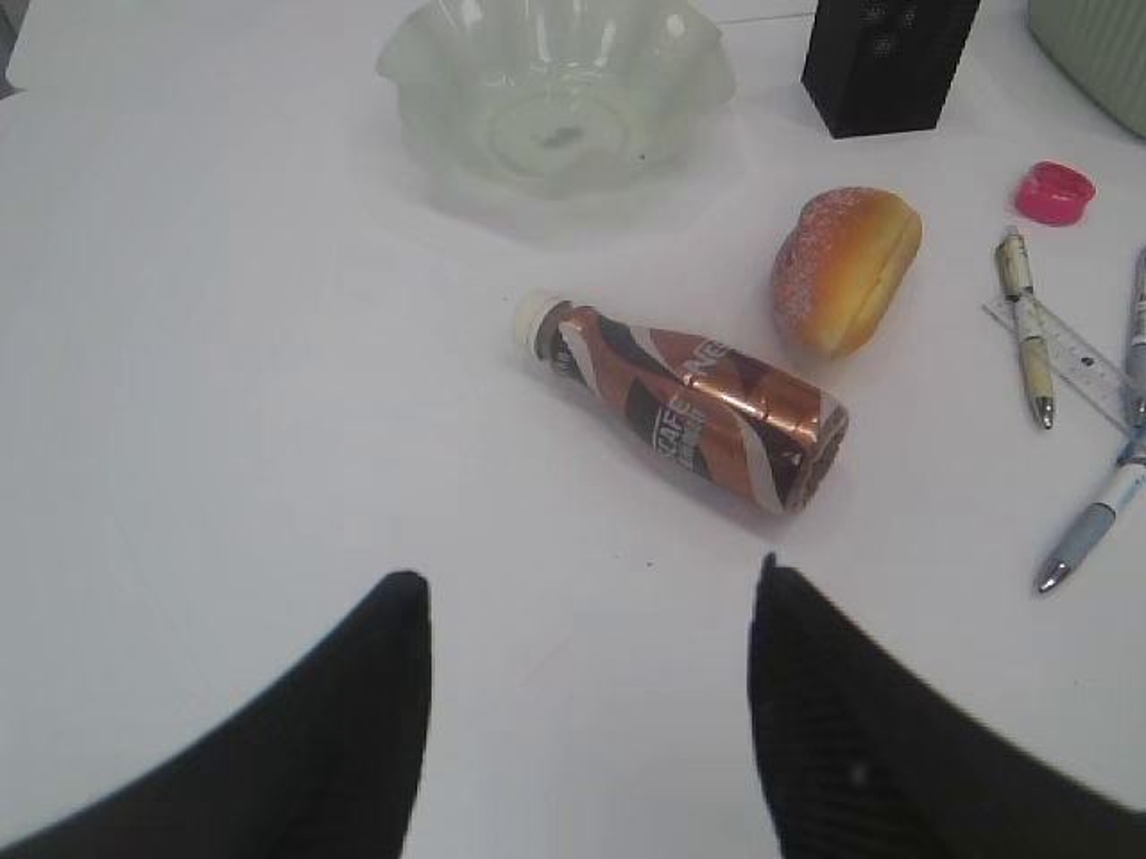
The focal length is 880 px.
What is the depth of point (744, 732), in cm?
34.5
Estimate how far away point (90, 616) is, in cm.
37.9
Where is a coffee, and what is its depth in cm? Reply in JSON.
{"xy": [699, 401], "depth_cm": 38.1}
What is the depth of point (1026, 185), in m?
0.53
